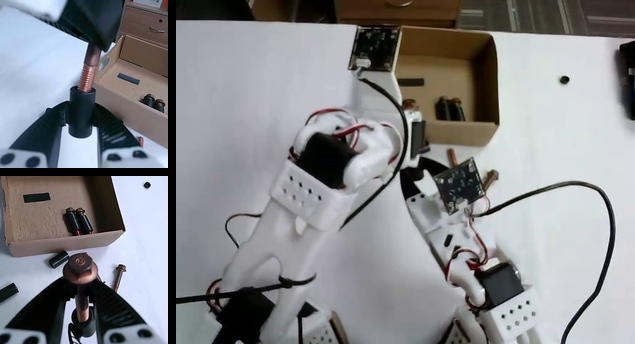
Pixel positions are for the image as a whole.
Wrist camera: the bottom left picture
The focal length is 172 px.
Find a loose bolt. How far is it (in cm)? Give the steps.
Pixel: (118, 277)
Endpoints: (118, 287), (121, 264)
Size in pixels = sqrt((121 - 118)**2 + (287 - 264)**2) = 23 px
Physical size ~ 4.4 cm
Depth = focal length * physical size / size in pixels = 172 * 4.4 / 23 = 32.9 cm
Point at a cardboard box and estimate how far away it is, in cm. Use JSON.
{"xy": [62, 242], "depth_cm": 27.0}
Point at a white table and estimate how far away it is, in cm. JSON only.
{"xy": [165, 275], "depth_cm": 36.5}
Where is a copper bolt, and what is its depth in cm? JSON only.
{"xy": [79, 265], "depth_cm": 11.1}
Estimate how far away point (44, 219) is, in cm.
33.1
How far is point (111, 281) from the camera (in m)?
0.329
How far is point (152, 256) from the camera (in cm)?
37.3
